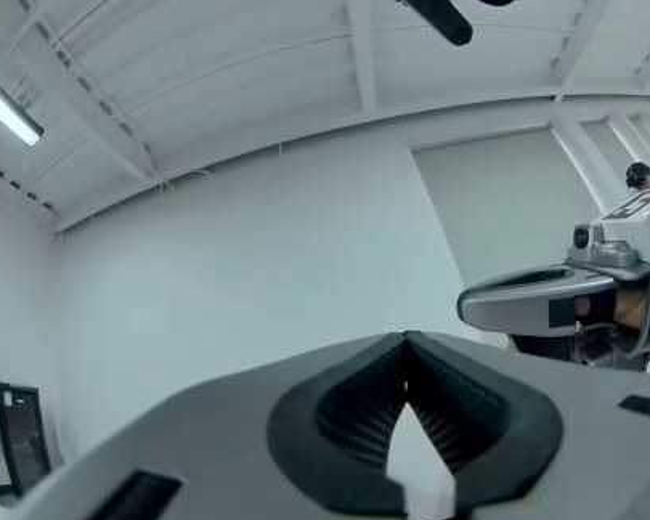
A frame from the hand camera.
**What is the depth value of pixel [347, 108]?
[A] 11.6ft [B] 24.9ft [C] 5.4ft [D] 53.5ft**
[C] 5.4ft

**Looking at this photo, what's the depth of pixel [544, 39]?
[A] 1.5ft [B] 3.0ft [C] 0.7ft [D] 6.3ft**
[B] 3.0ft

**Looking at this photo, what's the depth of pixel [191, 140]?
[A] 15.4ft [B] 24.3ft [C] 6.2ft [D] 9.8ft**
[C] 6.2ft

